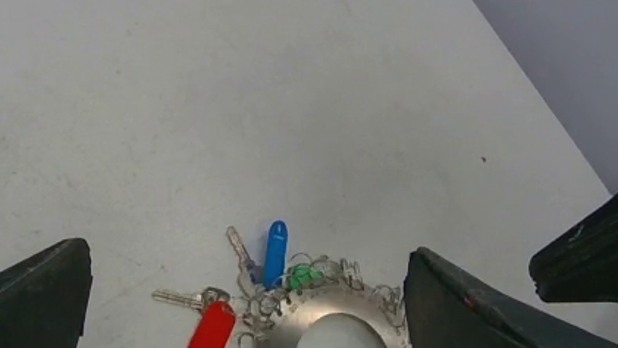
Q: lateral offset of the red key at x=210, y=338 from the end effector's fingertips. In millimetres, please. 30 millimetres left, roughly.
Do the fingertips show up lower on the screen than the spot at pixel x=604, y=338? No.
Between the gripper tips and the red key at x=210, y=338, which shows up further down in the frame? In the frame, the red key at x=210, y=338 appears further down.
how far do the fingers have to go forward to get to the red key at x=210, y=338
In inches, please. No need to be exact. 3 inches forward.
